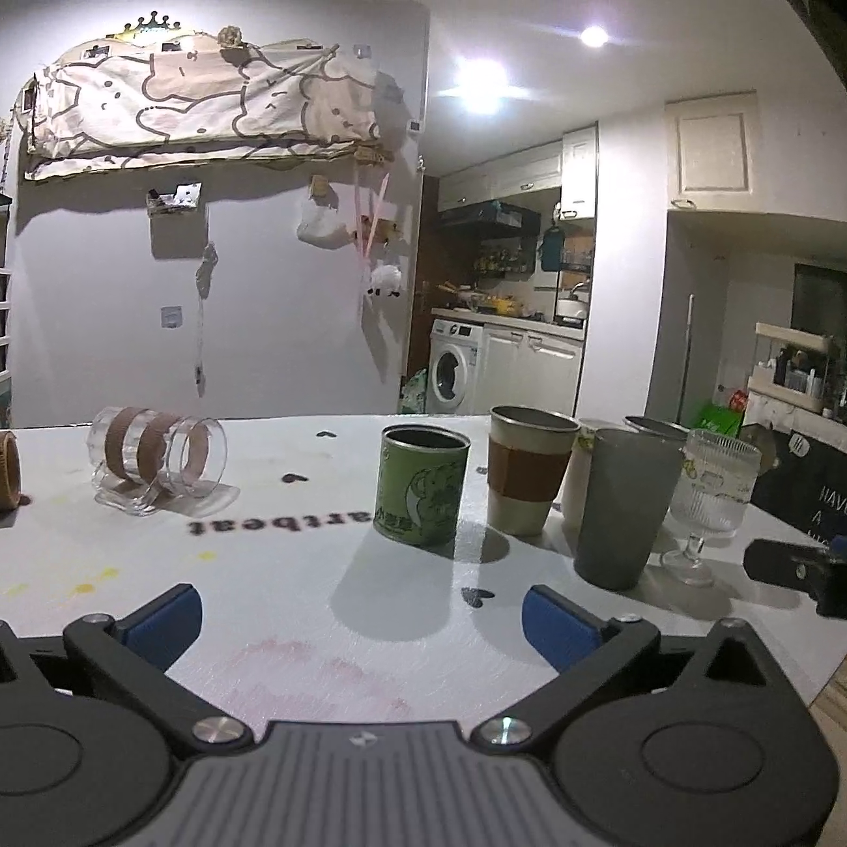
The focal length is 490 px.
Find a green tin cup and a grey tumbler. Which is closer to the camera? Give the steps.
Green tin cup: pixel (422, 472), depth ≈ 36.8 cm
Grey tumbler: pixel (636, 468), depth ≈ 29.7 cm
Comparison: 29.7 < 36.8
Closer: grey tumbler
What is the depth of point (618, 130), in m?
1.49
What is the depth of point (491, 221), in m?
2.73
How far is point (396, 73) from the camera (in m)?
1.04
